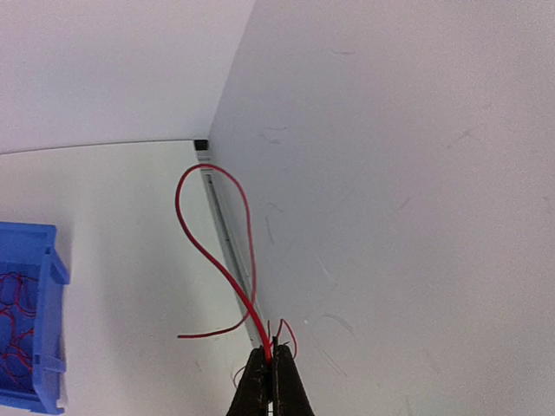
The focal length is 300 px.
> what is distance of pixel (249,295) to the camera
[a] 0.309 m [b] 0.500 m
[b] 0.500 m
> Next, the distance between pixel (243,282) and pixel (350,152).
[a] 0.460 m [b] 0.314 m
[b] 0.314 m
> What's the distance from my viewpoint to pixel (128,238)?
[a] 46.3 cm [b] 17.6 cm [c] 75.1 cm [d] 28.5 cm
[a] 46.3 cm
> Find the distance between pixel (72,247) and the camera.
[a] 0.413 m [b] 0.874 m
[a] 0.413 m
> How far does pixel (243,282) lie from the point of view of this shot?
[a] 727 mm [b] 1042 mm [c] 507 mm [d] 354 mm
[c] 507 mm
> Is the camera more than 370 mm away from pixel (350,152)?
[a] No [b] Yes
[a] No
